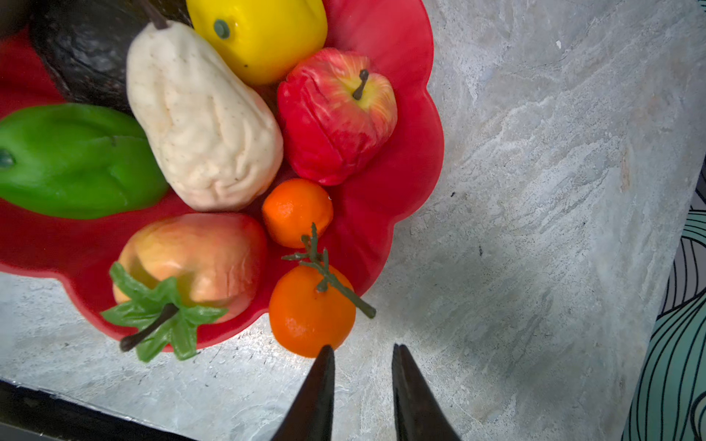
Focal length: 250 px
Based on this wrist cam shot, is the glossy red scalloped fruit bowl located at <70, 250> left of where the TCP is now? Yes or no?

yes

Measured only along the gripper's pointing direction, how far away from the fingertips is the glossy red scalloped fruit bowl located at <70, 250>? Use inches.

1.4 in

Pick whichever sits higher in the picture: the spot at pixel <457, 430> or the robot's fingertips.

the robot's fingertips

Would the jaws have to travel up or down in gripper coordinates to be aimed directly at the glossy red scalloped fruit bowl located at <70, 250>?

up

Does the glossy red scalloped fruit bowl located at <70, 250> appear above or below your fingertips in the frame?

above

